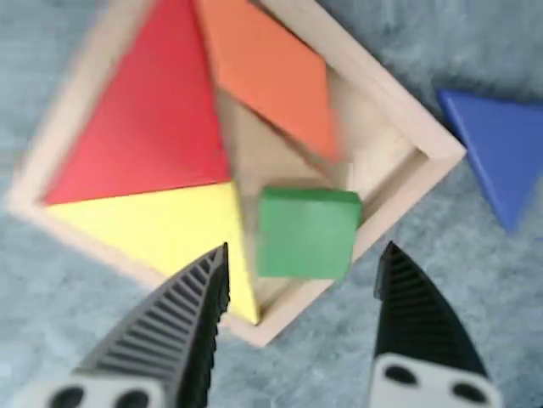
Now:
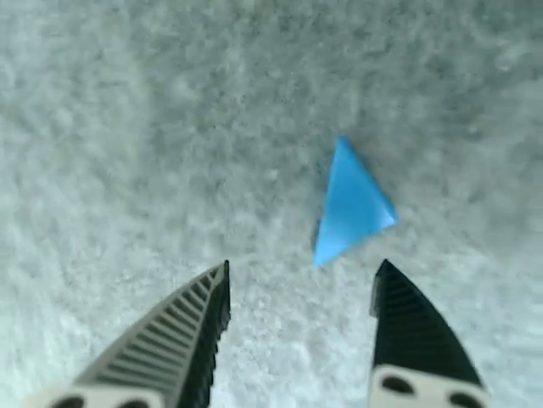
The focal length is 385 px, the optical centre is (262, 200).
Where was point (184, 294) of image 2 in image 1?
on the gripper
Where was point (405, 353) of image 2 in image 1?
on the gripper
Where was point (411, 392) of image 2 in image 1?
on the gripper
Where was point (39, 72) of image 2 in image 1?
out of view
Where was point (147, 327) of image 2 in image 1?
on the gripper
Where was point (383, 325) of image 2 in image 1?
on the gripper
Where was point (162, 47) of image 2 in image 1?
out of view
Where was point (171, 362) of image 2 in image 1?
on the gripper
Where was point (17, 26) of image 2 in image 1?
out of view
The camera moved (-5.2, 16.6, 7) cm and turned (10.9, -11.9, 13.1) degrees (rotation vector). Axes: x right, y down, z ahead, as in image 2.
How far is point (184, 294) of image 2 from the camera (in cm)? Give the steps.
Same point in image 1: it moves with the camera, so can't triangulate
Depth ≈ 10.3 cm
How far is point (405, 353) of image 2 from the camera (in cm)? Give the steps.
Same point in image 1: it moves with the camera, so can't triangulate
Depth ≈ 8.1 cm
